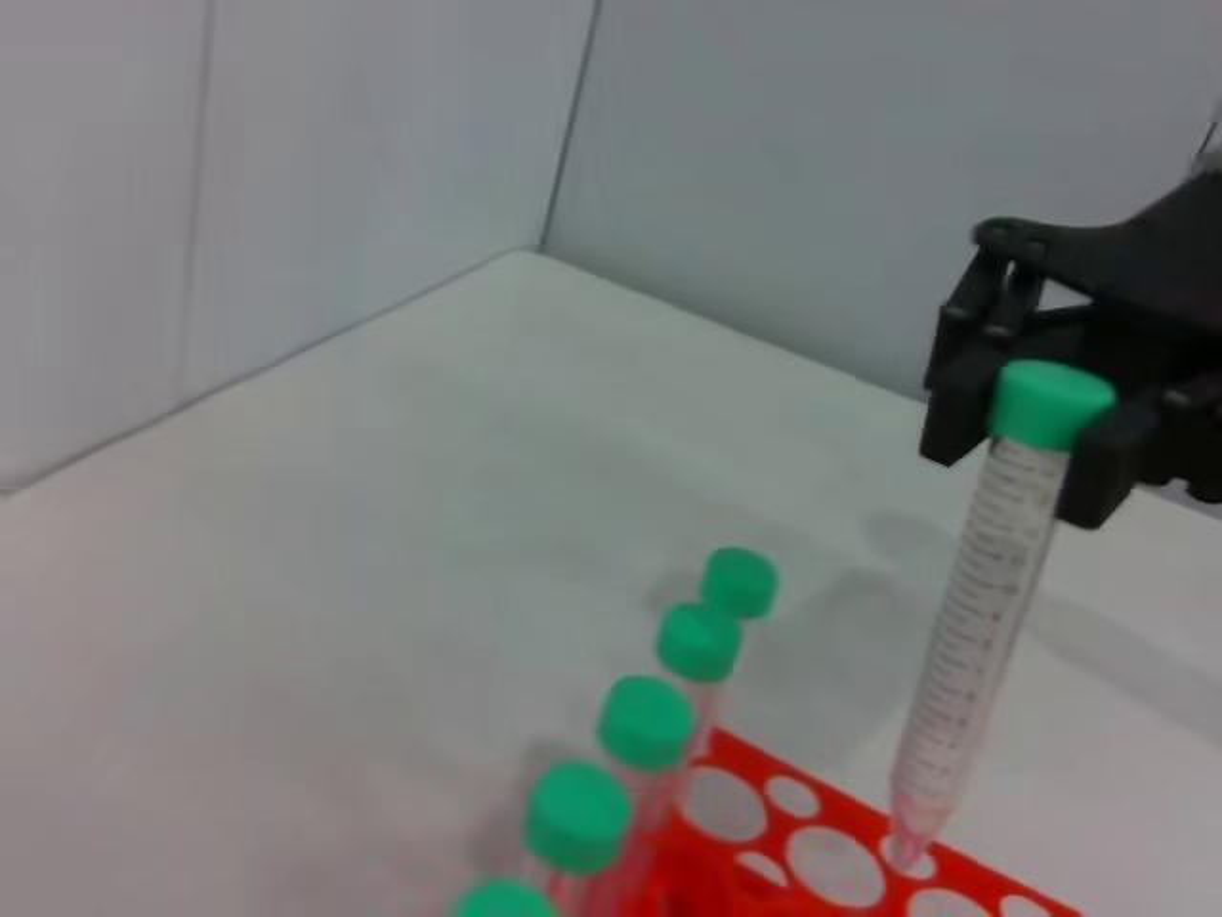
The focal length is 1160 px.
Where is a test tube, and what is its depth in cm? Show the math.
Pixel: (579, 810)
Opposite edges: (524, 827), (620, 851)
Apparent size = √((620 − 524)² + (851 − 827)²) = 99 px
Actual size ≈ 1.9 cm
Distance from the camera = focal length × actual size / apparent size = 1160 × 1.9 / 99 = 22.3 cm
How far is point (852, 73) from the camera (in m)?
0.74
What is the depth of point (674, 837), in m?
0.32
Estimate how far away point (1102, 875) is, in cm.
43.3
